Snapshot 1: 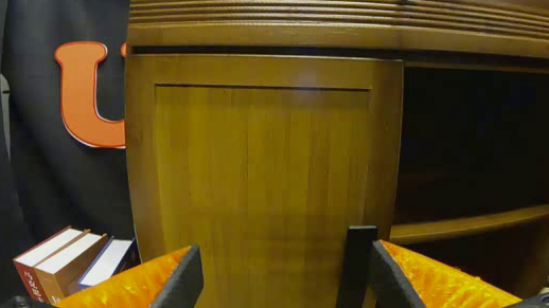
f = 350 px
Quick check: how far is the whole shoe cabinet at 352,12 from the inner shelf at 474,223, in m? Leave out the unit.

0.299

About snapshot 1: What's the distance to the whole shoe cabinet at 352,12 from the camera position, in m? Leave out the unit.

0.276

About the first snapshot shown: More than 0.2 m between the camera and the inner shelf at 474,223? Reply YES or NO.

YES

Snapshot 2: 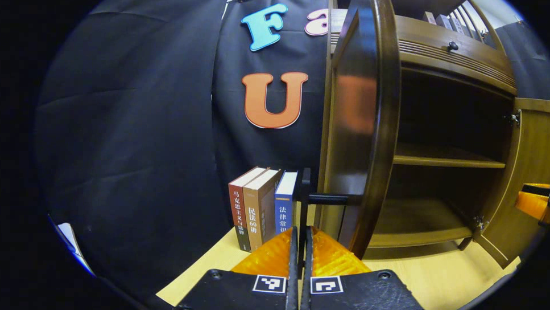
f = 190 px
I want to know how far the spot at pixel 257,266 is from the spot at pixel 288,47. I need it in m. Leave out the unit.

0.906

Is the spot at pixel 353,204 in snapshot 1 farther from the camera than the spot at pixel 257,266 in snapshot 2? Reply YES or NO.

YES

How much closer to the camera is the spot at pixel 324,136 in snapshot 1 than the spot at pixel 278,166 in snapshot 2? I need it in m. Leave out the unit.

0.568

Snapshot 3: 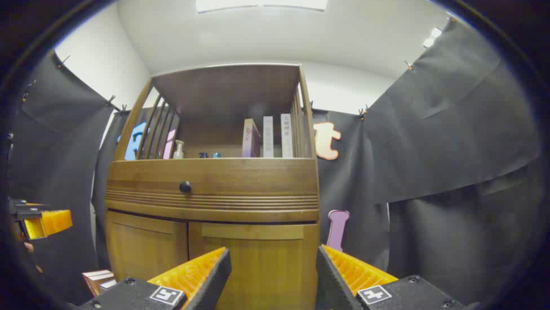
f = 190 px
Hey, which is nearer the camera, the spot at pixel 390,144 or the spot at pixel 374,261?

spot at pixel 374,261

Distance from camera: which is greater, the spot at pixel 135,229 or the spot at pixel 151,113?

spot at pixel 151,113

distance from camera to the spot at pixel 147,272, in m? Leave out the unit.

0.267

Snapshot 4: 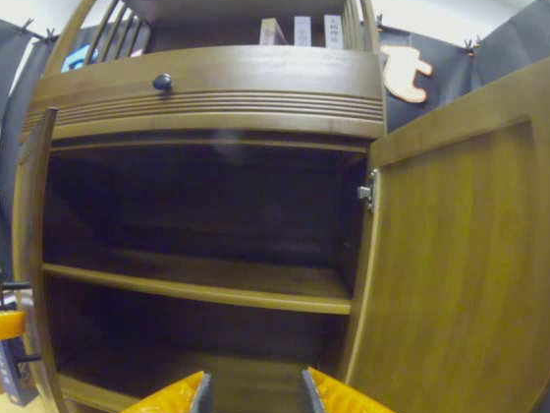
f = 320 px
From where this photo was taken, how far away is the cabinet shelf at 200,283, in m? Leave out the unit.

0.433

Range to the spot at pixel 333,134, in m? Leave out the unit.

0.360

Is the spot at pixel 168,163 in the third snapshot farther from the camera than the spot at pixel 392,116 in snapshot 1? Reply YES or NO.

YES

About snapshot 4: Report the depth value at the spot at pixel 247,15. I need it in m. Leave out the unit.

0.738

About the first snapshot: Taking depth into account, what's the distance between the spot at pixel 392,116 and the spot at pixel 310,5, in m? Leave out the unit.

0.142

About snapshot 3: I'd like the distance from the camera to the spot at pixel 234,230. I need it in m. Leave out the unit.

0.330

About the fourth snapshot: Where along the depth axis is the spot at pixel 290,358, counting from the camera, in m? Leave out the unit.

0.735

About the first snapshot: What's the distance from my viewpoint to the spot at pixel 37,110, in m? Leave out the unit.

0.713

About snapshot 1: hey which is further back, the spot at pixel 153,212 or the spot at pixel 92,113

spot at pixel 92,113

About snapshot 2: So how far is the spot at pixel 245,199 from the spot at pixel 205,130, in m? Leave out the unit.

0.504

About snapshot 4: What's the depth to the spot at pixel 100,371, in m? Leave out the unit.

0.494

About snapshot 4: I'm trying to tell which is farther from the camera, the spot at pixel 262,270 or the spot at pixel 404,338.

spot at pixel 262,270

